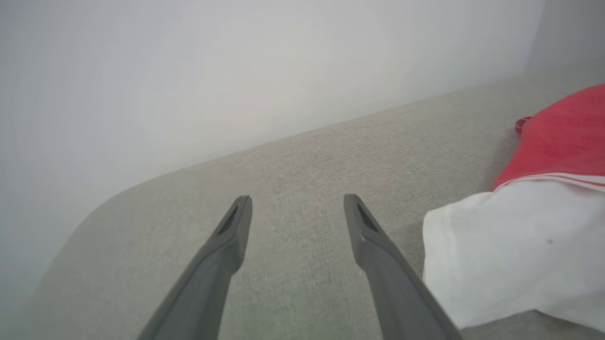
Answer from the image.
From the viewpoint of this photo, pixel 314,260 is 0.185 meters away.
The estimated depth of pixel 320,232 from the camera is 0.204 meters.
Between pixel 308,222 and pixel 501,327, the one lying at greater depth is pixel 308,222.
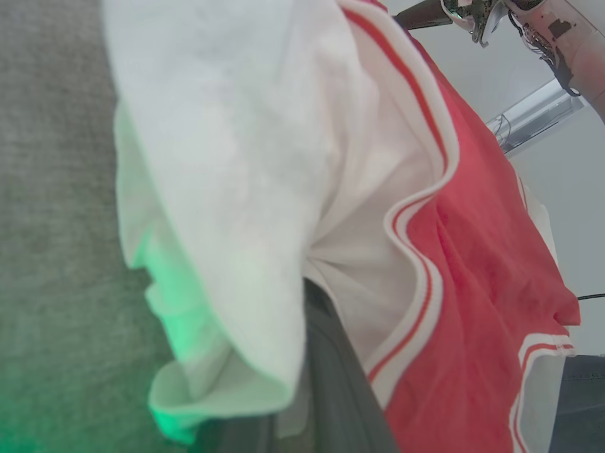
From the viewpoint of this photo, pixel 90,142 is 0.065 meters away.
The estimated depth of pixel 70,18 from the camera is 0.064 meters.
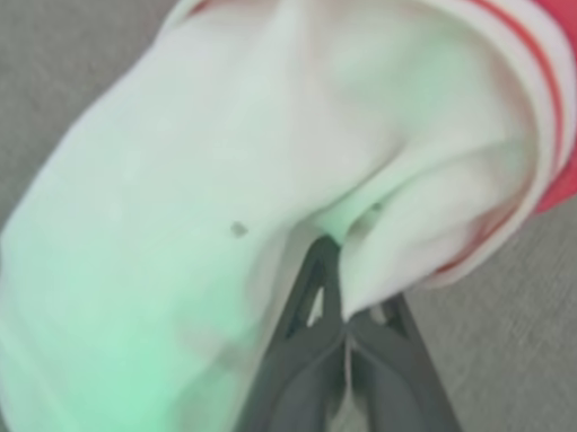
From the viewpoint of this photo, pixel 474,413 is 0.155 meters away.
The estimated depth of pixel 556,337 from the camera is 0.166 meters.
